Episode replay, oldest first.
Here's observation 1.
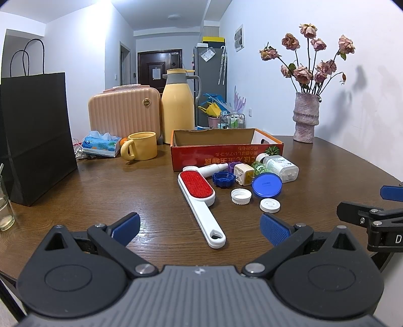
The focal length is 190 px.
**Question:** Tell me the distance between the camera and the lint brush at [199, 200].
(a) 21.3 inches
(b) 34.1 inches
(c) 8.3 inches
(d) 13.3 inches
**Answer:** (d) 13.3 inches

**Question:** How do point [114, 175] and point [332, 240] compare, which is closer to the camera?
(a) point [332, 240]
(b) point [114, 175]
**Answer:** (a) point [332, 240]

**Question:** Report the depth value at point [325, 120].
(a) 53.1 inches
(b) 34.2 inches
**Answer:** (b) 34.2 inches

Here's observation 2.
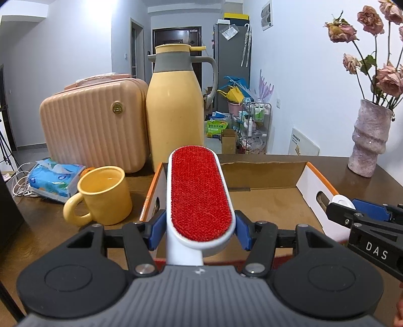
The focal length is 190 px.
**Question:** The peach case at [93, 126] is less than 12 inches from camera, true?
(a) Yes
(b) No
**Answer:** (b) No

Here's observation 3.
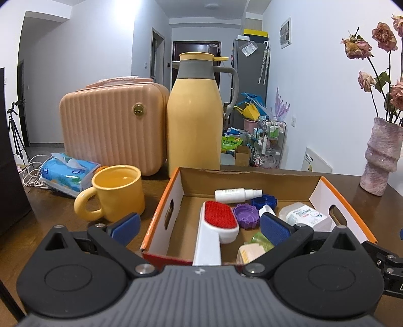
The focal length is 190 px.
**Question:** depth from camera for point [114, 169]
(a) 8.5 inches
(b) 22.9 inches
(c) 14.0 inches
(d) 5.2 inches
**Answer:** (c) 14.0 inches

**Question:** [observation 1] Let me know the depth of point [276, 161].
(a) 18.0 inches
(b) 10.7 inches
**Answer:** (a) 18.0 inches

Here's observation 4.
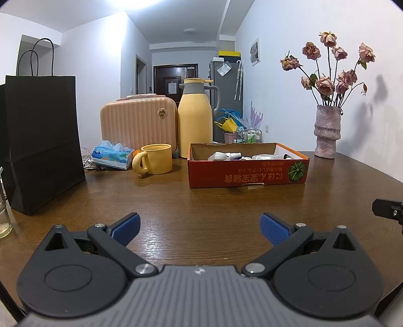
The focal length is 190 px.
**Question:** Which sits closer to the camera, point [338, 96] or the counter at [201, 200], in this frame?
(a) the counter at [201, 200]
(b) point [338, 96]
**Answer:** (a) the counter at [201, 200]

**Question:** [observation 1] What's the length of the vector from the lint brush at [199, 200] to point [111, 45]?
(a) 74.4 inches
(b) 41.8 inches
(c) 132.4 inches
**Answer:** (c) 132.4 inches

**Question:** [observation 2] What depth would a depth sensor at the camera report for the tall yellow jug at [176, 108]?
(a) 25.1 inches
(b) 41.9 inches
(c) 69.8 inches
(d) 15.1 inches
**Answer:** (d) 15.1 inches

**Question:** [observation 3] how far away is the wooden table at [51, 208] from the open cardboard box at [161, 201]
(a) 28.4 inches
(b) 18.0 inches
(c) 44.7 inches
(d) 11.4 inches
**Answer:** (d) 11.4 inches

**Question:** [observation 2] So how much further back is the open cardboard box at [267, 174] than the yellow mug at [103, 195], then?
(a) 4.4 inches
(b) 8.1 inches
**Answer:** (a) 4.4 inches

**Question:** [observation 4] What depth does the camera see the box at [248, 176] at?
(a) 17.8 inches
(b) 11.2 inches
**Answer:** (a) 17.8 inches

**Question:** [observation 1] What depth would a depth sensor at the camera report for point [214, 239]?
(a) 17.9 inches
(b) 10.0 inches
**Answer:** (b) 10.0 inches

